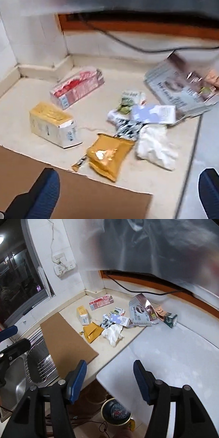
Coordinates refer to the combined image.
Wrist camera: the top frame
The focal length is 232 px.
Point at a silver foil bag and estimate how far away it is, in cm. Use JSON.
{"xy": [180, 90], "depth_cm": 51.3}
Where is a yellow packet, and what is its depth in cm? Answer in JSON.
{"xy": [108, 155], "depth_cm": 36.6}
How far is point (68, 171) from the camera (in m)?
0.389
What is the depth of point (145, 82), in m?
0.572
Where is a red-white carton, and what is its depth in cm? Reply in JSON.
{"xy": [77, 88], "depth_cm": 53.0}
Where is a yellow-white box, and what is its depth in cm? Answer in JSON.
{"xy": [53, 124], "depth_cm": 41.6}
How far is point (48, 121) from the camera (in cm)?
42.6
